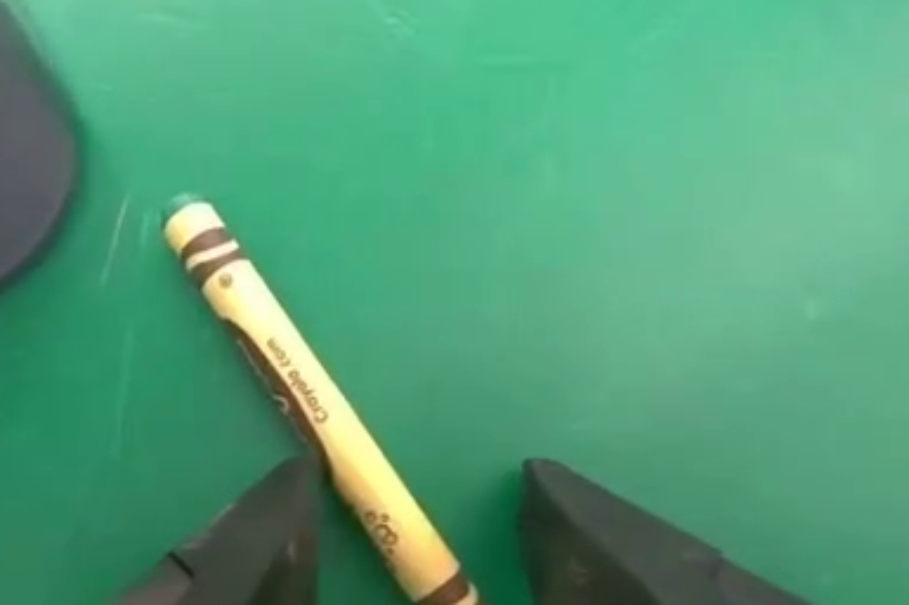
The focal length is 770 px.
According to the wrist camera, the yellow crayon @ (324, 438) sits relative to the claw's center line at 0.007 m up.
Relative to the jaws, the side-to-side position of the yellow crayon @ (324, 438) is 0.014 m to the left.
